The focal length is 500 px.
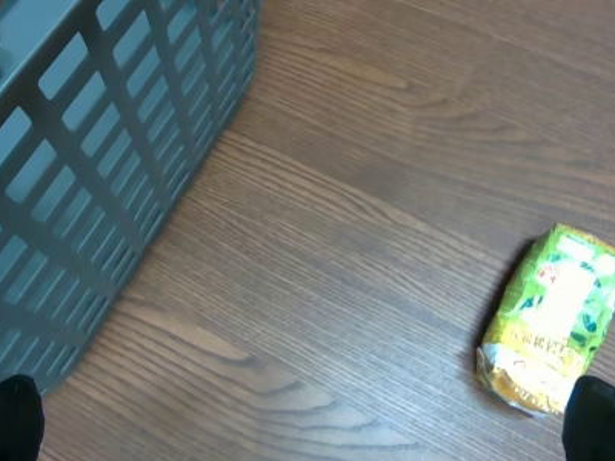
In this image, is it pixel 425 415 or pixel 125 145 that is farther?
pixel 425 415

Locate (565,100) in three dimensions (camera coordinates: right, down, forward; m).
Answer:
(0.237, -0.119, 0.462)

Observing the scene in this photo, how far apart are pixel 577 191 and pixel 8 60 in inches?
16.86

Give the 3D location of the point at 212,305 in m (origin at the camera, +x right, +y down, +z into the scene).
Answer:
(-0.074, 0.058, 0.386)

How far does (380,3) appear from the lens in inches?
19.52

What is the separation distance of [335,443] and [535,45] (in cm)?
40.7

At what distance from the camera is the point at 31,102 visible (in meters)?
0.17

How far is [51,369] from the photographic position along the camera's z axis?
0.32 metres

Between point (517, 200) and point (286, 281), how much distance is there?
207mm

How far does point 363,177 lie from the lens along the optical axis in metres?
0.43

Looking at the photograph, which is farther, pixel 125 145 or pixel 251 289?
pixel 251 289

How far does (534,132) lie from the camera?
44.9 centimetres

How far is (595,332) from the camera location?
1.153ft

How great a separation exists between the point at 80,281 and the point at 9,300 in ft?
0.20

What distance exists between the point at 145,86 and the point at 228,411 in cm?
23.5

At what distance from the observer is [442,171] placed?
432 mm

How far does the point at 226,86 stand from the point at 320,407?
24.3cm

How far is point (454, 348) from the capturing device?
38.0 cm

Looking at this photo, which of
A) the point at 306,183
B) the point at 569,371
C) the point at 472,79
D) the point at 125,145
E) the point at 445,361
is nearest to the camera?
the point at 125,145

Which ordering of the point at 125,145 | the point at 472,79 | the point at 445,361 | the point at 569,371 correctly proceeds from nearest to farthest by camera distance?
the point at 125,145 → the point at 569,371 → the point at 445,361 → the point at 472,79

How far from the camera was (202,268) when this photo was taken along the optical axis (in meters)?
0.40

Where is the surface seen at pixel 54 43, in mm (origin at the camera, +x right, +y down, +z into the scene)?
(-80, -59, 154)

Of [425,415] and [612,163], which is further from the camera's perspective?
[612,163]
